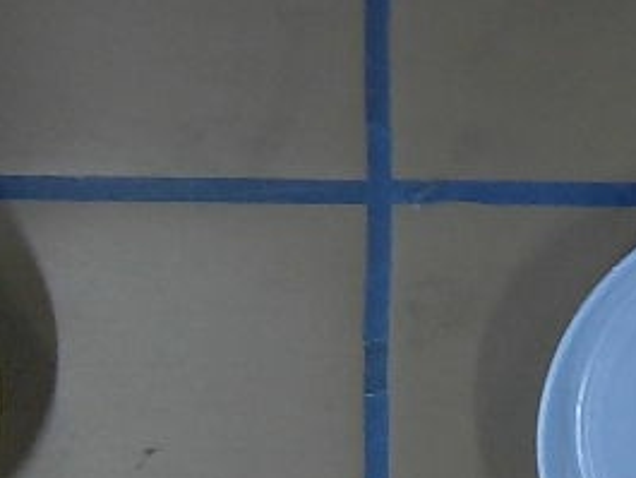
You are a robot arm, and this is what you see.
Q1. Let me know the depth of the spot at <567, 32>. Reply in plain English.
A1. Roughly 43.0 centimetres.

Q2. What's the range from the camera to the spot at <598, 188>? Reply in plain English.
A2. Its depth is about 43.8 centimetres.

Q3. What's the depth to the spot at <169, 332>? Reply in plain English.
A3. The spot at <169, 332> sits about 47.1 centimetres away.

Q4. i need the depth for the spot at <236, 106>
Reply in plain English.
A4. Approximately 45.2 centimetres.

